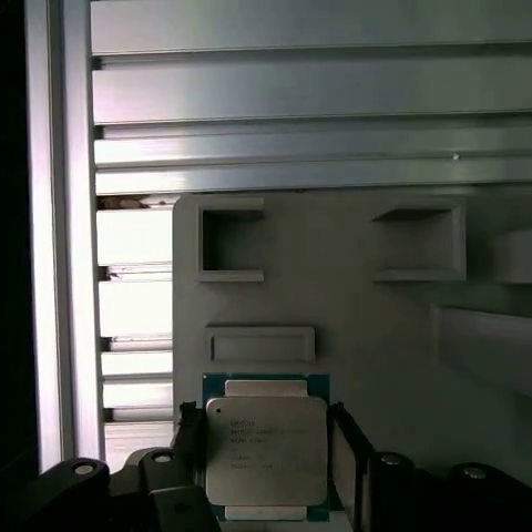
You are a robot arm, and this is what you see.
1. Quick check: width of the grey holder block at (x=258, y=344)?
0.7 inches
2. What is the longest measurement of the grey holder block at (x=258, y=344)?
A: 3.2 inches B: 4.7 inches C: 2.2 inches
C: 2.2 inches
